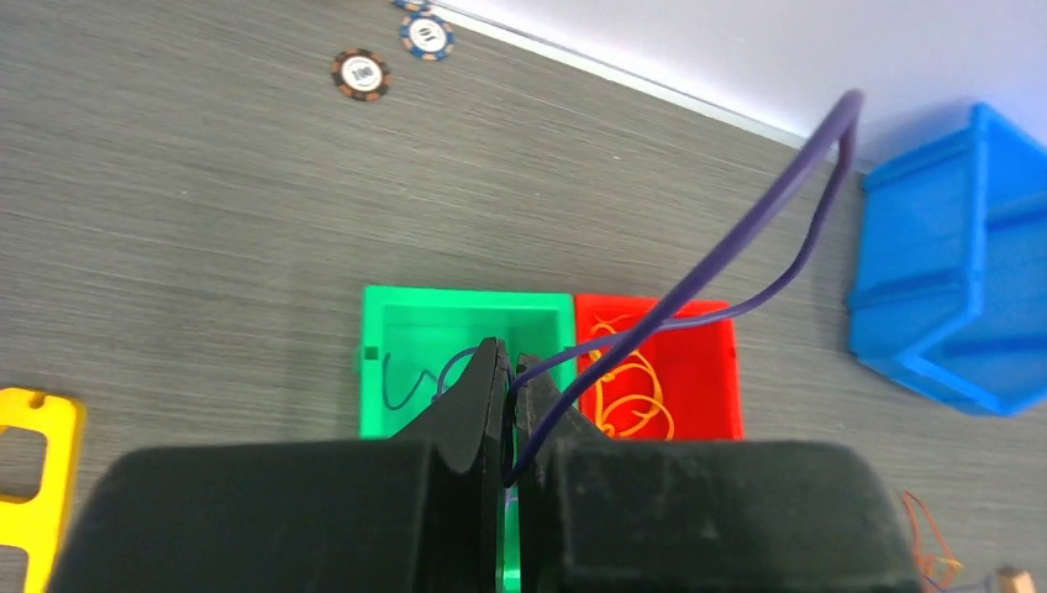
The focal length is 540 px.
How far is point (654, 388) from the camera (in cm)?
40.9
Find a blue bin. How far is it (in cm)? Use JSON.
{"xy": [947, 302], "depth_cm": 42.3}
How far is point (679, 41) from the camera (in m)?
0.442
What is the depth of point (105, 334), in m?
0.296
